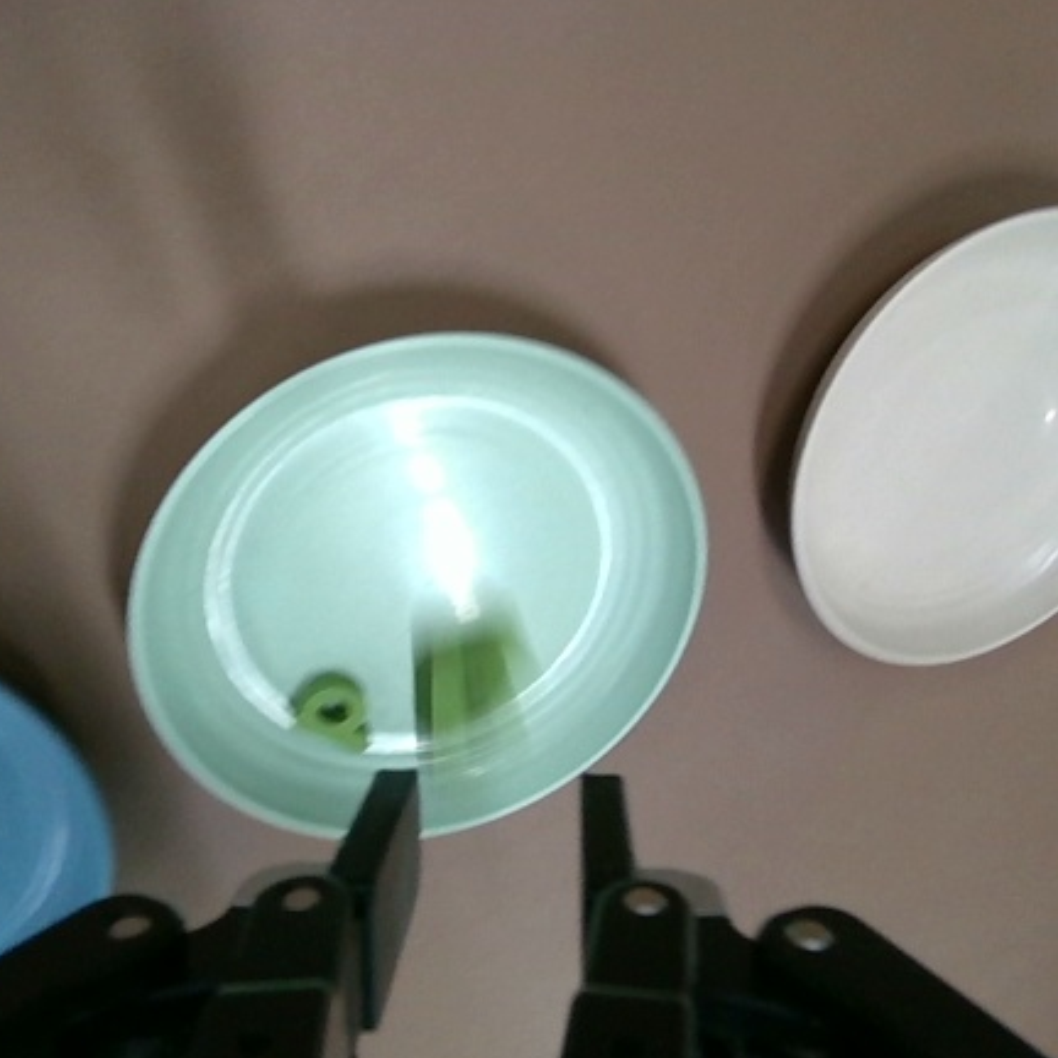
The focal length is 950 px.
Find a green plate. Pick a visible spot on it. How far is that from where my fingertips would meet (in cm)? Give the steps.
Where the fingertips would meet: pixel (499, 856), depth ≈ 16.4 cm
Green plate: pixel (429, 559), depth ≈ 34.1 cm
Ahead = object depth - fingertip depth = 34.1 - 16.4 = 17.7 cm
Right of the fingertips ≈ -3.6 cm
Down from the fingertips ≈ -4.0 cm
Straight-line distance = √(ahead² + right² + down²) = √(17.7² + (-3.6)² + (-4.0)²) = 18.5 cm
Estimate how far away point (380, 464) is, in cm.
31.9
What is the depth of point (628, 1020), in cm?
8.9
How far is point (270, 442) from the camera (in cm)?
29.6
